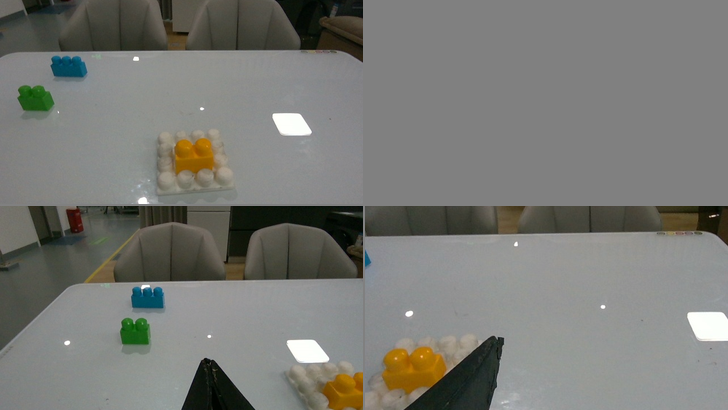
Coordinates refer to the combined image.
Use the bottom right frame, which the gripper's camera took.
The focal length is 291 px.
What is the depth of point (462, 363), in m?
0.083
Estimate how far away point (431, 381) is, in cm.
36.7
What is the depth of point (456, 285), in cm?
65.3
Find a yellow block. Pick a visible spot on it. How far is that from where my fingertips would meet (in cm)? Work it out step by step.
Where the fingertips would meet: pixel (607, 339), depth ≈ 10.0 cm
Yellow block: pixel (412, 368), depth ≈ 36.5 cm
Forward = object depth - fingertip depth = 36.5 - 10.0 = 26.5 cm
Right of the fingertips ≈ -22.6 cm
Down from the fingertips ≈ 9.8 cm
Distance = √(forward² + right² + down²) = √(26.5² + (-22.6)² + 9.8²) = 36.2 cm
